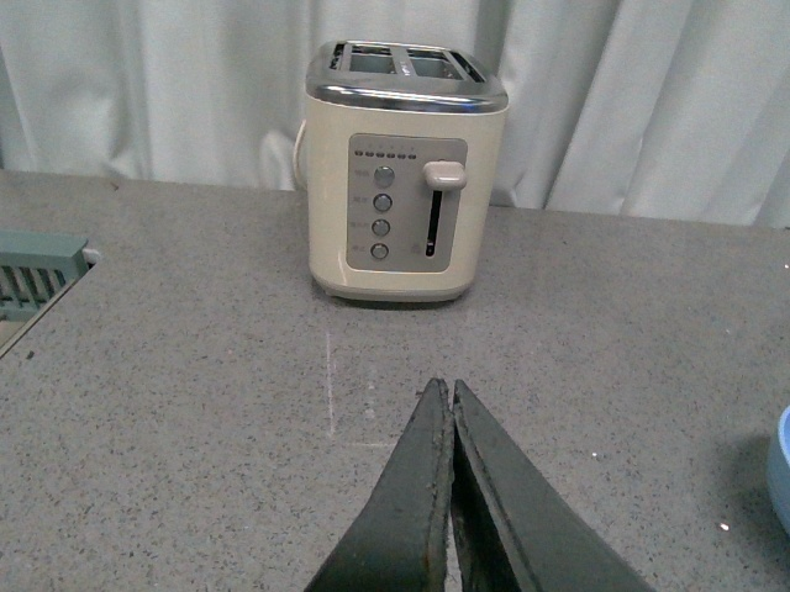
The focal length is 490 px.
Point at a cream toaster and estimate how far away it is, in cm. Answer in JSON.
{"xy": [407, 117], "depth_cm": 34.6}
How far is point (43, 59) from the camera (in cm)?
56.5
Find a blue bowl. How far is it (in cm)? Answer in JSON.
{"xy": [780, 443], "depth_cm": 27.3}
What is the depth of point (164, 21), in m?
0.54
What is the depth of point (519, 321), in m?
0.45
